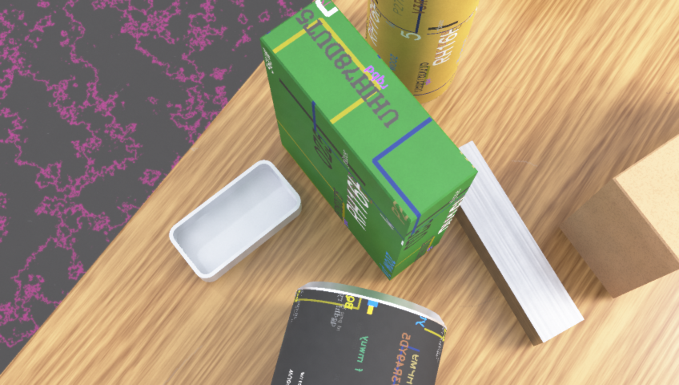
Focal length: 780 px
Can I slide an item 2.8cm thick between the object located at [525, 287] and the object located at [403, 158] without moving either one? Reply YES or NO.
NO
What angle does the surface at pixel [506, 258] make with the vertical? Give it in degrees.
90
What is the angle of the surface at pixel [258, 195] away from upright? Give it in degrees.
90
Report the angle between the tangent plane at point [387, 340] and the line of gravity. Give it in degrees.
73
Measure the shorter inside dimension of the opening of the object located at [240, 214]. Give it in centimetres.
3.1
